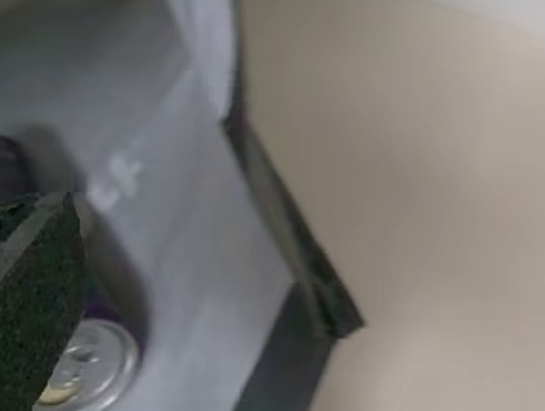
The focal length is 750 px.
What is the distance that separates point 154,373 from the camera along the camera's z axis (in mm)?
327

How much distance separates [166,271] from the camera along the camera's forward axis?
346 mm

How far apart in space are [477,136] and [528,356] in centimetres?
13.0

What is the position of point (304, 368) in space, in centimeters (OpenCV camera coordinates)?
(1.0, 4.8, 22.7)

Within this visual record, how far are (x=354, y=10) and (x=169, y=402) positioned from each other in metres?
0.276

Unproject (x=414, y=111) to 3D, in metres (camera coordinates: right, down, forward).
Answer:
(0.083, -0.055, 0.428)

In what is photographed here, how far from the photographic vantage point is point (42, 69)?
464 mm

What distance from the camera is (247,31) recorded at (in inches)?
19.02

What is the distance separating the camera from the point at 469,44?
1.461ft

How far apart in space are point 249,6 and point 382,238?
0.195 m

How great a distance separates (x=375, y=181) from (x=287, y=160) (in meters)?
0.052

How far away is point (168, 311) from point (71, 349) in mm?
42

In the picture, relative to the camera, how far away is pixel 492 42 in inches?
17.44

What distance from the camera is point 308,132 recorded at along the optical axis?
43.4 cm

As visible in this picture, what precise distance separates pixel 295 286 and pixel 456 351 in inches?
6.15

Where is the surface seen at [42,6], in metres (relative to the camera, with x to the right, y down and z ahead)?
(-0.143, -0.126, 0.491)

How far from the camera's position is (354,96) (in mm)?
442

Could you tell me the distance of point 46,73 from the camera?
1.516ft
